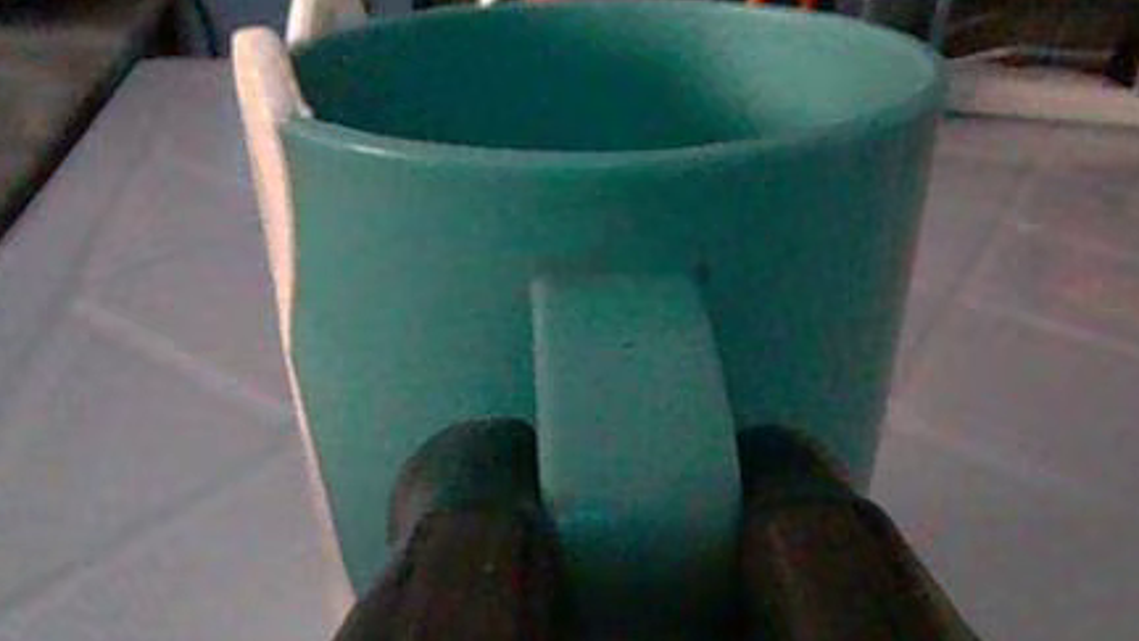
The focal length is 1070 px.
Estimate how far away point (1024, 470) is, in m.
0.261
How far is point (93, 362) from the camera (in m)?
0.275
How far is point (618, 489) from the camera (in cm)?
7.5
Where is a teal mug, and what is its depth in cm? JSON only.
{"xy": [607, 222], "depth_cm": 9.0}
